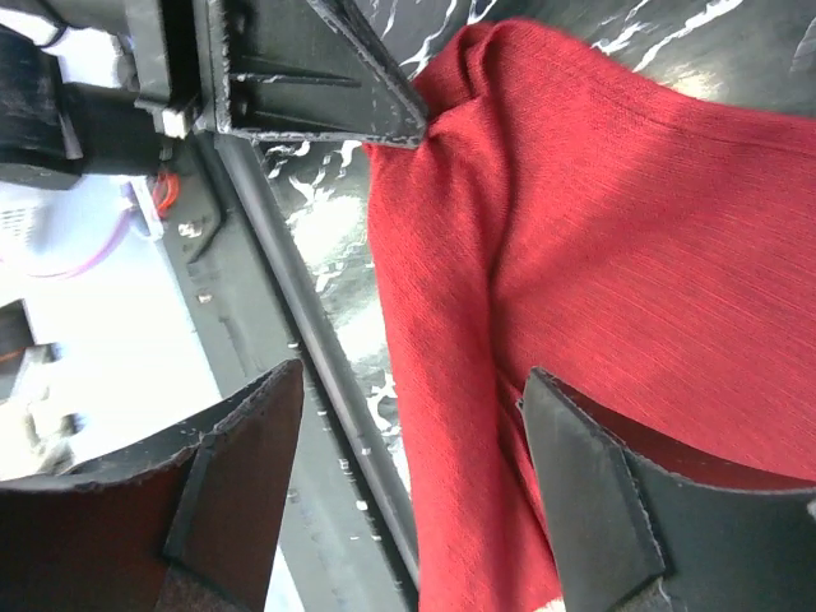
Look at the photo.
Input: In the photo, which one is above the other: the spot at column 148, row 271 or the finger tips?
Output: the spot at column 148, row 271
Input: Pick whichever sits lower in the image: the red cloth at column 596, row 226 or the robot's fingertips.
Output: the robot's fingertips
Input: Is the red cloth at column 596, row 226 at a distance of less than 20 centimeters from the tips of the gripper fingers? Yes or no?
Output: yes
